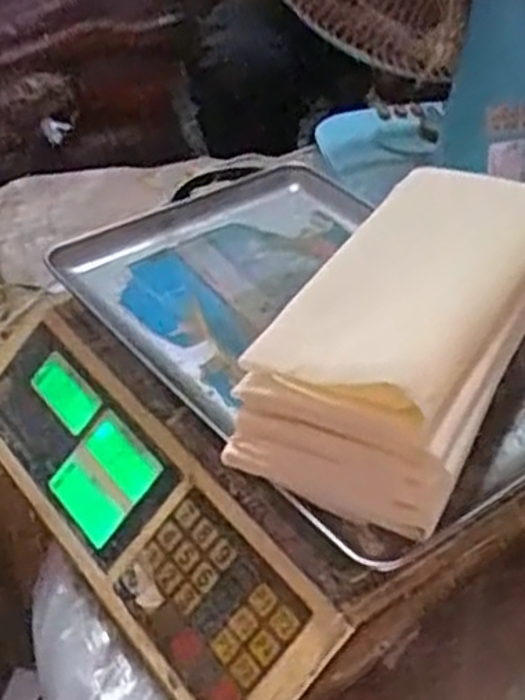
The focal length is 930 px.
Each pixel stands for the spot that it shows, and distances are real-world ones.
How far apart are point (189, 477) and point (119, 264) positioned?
0.609 feet

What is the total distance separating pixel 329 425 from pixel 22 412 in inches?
9.90

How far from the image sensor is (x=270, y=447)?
47.8 cm

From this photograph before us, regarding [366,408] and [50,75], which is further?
[50,75]

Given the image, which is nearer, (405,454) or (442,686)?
(405,454)

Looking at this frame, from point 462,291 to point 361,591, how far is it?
165mm

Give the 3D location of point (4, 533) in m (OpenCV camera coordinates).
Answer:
(-0.327, 0.232, 1.168)

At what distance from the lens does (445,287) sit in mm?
498

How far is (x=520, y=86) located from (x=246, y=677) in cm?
52.3

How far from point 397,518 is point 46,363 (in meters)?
0.28

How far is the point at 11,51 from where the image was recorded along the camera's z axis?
1640 millimetres

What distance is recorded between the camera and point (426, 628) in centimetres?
53.6

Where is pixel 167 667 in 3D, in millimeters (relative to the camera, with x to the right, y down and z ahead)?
(-51, 170, 492)

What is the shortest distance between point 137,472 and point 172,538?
0.198ft

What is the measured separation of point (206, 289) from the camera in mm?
621

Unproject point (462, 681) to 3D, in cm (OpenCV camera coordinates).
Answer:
(11.2, 18.5, 51.6)

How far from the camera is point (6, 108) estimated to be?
1.69 meters

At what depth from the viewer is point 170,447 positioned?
0.55 meters

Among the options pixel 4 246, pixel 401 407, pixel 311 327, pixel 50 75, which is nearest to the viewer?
pixel 401 407

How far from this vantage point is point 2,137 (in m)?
1.77

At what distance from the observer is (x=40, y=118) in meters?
1.69

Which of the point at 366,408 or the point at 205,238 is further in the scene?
the point at 205,238

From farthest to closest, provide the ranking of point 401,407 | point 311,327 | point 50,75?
point 50,75 → point 311,327 → point 401,407
